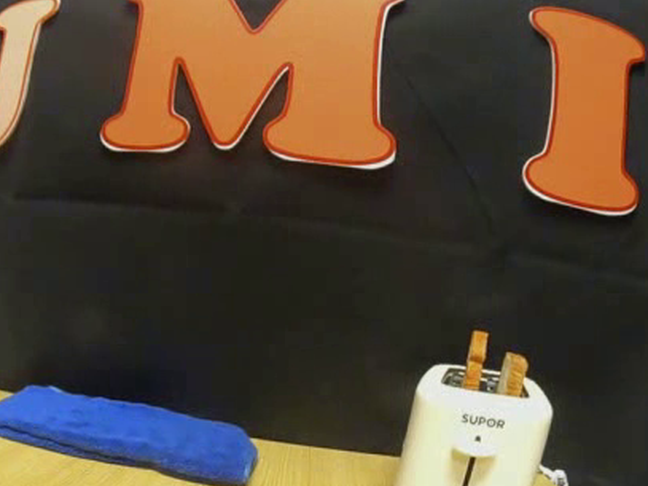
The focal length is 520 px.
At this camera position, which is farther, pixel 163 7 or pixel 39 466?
pixel 163 7

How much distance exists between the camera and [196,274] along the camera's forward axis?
0.64m

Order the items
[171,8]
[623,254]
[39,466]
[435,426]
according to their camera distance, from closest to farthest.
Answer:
[435,426], [39,466], [623,254], [171,8]

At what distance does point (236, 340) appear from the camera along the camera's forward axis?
0.64 metres

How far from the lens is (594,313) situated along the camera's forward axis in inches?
22.24

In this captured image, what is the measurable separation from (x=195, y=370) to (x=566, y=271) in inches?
19.74

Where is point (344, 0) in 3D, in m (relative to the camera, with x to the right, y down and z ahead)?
(0.040, -0.360, 0.596)

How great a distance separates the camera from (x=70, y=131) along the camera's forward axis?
0.65 m

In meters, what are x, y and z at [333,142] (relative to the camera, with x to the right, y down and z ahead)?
(0.014, -0.139, 0.610)

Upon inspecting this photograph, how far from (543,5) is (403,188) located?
353 mm

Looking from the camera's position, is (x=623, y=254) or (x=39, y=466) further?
(x=623, y=254)

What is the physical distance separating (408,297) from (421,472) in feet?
0.87

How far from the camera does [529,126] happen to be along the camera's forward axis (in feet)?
1.87

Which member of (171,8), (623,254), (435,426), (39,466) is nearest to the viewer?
(435,426)

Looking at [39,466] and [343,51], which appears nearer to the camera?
[39,466]

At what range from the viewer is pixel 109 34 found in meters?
0.64

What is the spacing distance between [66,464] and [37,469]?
3.8cm

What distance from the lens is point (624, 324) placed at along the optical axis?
0.56 metres

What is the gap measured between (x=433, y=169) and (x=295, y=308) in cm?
25.7

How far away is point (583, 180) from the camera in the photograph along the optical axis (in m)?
0.56

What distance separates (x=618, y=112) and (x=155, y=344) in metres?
0.70

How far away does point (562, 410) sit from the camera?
0.57m

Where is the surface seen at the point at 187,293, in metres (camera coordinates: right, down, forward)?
(-0.178, 0.073, 0.645)
